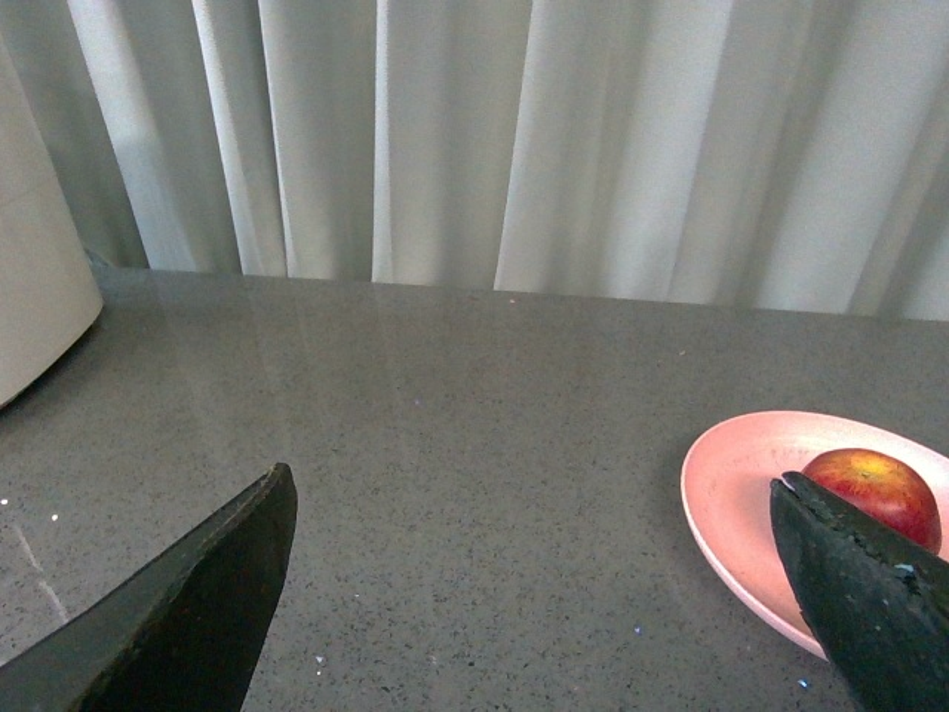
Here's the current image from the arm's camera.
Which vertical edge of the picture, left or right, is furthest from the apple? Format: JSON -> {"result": "left"}
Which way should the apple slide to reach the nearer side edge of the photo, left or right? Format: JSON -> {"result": "right"}
